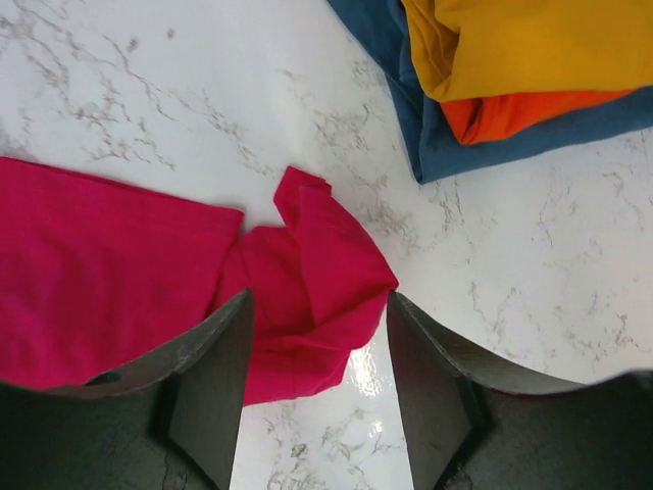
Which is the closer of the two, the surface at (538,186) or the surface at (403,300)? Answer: The surface at (403,300)
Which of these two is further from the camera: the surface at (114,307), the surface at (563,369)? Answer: The surface at (563,369)
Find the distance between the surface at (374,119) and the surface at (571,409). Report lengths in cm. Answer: Around 26.2 centimeters
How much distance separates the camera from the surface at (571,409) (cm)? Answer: Around 4.3 centimeters
